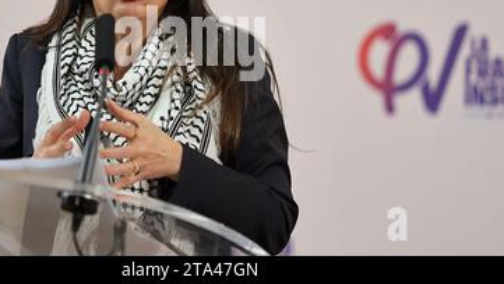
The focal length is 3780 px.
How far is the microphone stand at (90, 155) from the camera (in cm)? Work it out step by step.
Opposite edges: (95, 63), (110, 255)
Physical span: about 23.9 cm
Span in the image = sqrt((110 - 95)^2 + (255 - 63)^2) = 193 px
Distance from the camera = focal length * physical span / span in the image = 3780 * 23.9 / 193 = 468.1 cm
